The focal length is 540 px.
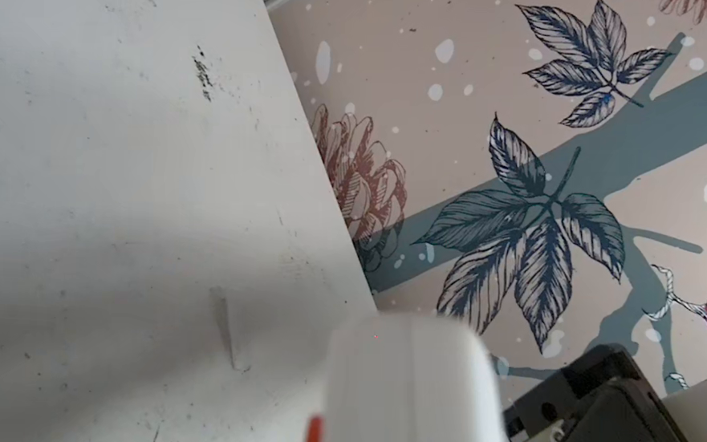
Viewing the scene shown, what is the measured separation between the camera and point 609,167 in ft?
2.467

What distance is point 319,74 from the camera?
2.958ft

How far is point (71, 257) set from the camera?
1.073 feet

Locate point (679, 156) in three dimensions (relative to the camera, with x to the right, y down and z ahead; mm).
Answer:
(450, -84, 721)

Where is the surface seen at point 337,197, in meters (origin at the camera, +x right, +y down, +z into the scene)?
(-0.024, -0.037, 0.896)

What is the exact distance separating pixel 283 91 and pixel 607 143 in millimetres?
470

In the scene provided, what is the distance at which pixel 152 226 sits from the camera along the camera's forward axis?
40.5 centimetres

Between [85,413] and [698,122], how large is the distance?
0.773 meters

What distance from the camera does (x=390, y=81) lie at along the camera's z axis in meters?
0.862

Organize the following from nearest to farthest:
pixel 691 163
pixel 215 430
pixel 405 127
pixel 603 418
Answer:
pixel 603 418 < pixel 215 430 < pixel 691 163 < pixel 405 127

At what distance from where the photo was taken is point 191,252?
43.8 centimetres

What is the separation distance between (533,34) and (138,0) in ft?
1.793

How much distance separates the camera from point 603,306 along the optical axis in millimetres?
761

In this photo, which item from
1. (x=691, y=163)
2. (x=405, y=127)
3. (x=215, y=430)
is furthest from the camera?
(x=405, y=127)

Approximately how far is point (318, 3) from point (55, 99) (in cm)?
61.6

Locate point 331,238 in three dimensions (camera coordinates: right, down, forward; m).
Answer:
(-0.029, 0.022, 0.747)

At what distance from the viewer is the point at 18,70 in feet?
1.130

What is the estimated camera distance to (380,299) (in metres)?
0.875

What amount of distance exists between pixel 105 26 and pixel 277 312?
275 millimetres

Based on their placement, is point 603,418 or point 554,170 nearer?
point 603,418

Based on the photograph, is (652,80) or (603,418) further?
(652,80)

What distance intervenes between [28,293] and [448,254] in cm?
63.0

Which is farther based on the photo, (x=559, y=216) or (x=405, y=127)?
(x=405, y=127)
